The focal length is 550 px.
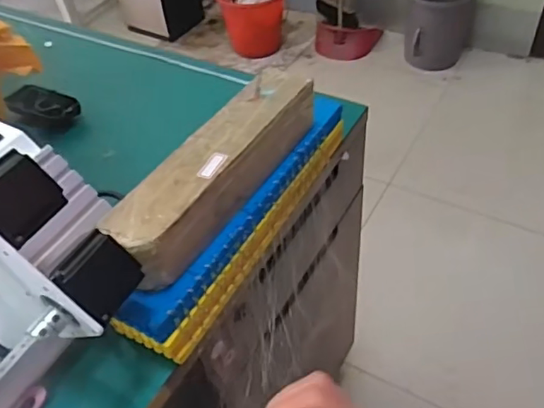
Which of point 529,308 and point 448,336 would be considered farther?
point 448,336

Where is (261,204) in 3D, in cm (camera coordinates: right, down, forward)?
(-1.0, 0.0, 56.0)

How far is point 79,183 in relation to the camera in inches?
21.28

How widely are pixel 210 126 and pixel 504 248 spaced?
1184 millimetres

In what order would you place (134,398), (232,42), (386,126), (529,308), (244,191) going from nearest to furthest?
(134,398), (244,191), (529,308), (386,126), (232,42)

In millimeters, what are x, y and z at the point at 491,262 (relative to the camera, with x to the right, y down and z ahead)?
(606, 163, 1516)

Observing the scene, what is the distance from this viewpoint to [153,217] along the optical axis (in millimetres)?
468

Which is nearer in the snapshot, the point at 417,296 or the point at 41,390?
the point at 41,390

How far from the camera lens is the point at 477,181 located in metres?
1.625

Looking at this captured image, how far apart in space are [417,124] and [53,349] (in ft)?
5.344

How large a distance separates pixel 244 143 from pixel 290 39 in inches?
92.86

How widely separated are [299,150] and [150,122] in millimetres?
349

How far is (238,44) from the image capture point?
2.625 metres

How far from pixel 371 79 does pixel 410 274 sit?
3.108ft

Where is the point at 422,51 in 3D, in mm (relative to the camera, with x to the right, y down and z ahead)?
(634, -643, 2306)

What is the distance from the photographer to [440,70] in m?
2.339

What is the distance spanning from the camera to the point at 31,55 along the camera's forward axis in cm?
67.2

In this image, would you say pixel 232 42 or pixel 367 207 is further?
pixel 232 42

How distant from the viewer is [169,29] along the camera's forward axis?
106.71 inches

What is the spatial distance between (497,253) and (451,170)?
1.022ft

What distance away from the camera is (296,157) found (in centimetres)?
61.0

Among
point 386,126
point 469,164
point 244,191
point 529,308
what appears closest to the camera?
point 244,191

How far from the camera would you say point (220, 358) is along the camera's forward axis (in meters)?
0.578
